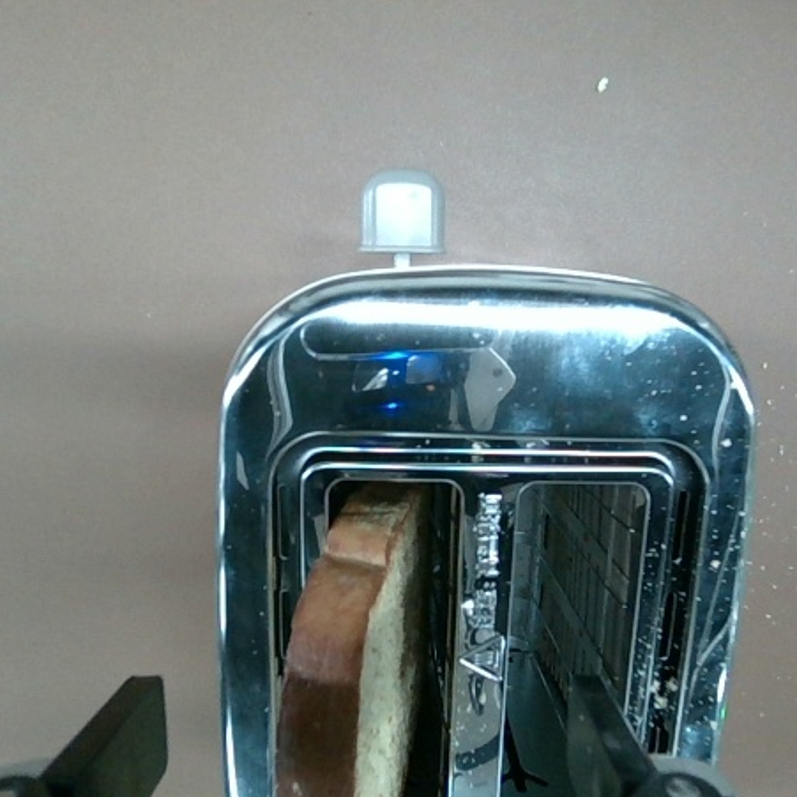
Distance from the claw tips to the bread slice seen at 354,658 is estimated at 2 cm.
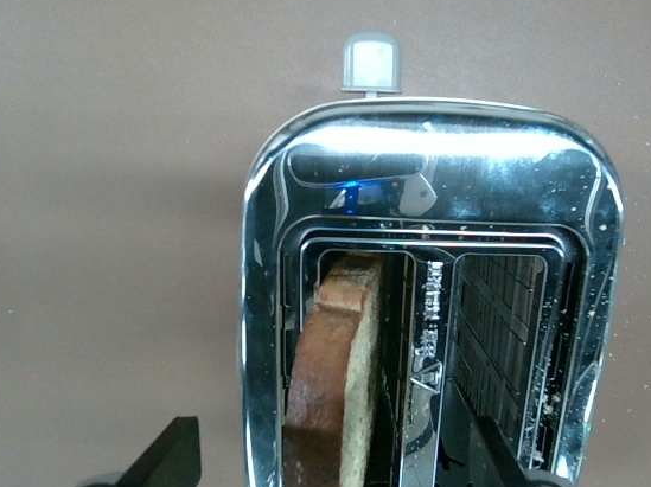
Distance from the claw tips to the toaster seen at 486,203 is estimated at 10 cm.
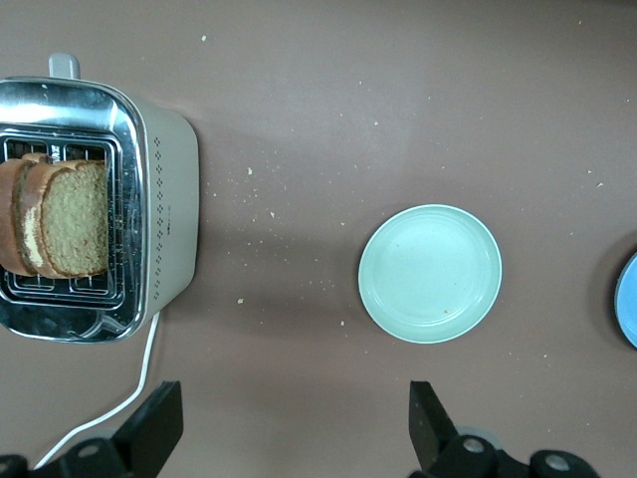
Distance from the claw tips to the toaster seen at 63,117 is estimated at 33 cm.
